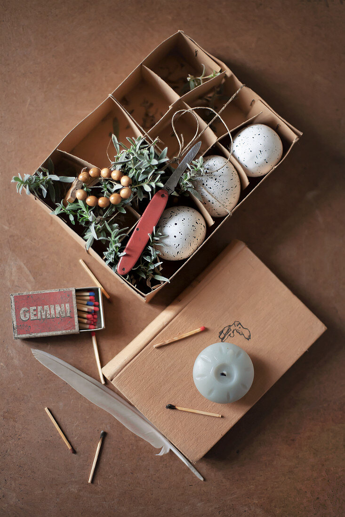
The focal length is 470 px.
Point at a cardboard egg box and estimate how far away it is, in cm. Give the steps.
Position in the image: (154, 122)
Edges: (49, 211), (235, 76)
Size in the image = sqrt((235 - 49)^2 + (211 - 76)^2) = 230 px
True size ≈ 18.9 cm
Distance from the camera = focal length * true size / size in the image = 470 * 18.9 / 230 = 38.6 cm
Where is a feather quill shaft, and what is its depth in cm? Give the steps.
Position in the image: (112, 404)
Edges: (31, 350), (202, 477)
Size in the image = sqrt((202 - 31)^2 + (477 - 350)^2) = 213 px
True size ≈ 17.4 cm
Distance from the camera = focal length * true size / size in the image = 470 * 17.4 / 213 = 38.4 cm
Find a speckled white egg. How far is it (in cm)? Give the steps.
Position in the image: (219, 186)
Edges: (216, 155), (220, 216)
Size in the image = sqrt((220 - 216)^2 + (216 - 155)^2) = 61 px
True size ≈ 4.6 cm
Distance from the camera = focal length * true size / size in the image = 470 * 4.6 / 61 = 35.4 cm
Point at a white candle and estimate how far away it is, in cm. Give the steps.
Position in the image: (223, 372)
Edges: (219, 403), (228, 342)
Size in the image = sqrt((228 - 219)^2 + (403 - 342)^2) = 62 px
True size ≈ 4.6 cm
Distance from the camera = focal length * true size / size in the image = 470 * 4.6 / 62 = 34.9 cm
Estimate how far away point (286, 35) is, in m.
0.418
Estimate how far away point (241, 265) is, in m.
0.382
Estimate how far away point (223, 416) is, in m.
0.375
